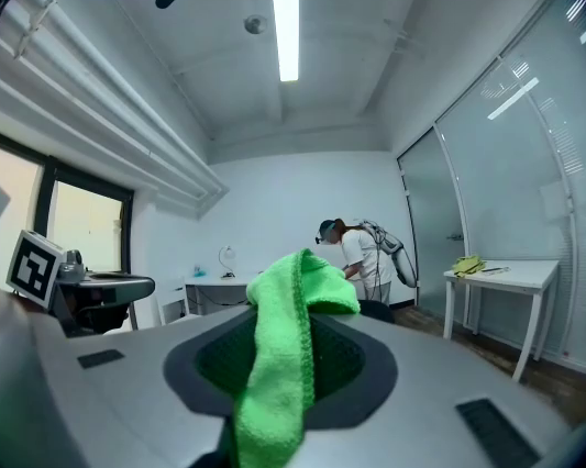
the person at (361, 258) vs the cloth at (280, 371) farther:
person
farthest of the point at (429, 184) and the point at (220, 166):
point at (220, 166)
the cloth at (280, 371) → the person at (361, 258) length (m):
1.4
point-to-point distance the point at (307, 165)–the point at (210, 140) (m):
1.8
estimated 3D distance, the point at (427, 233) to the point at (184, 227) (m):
3.3
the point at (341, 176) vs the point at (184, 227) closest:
point at (184, 227)
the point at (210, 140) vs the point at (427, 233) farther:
point at (210, 140)
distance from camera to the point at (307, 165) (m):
2.4
